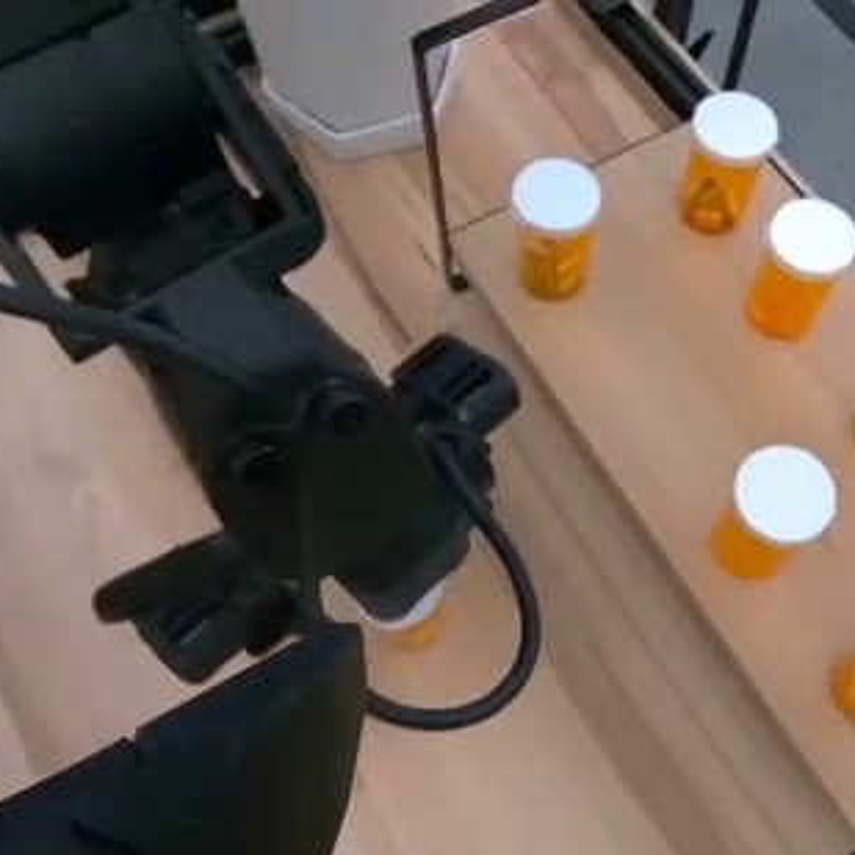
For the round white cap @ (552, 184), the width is 44 millimetres.
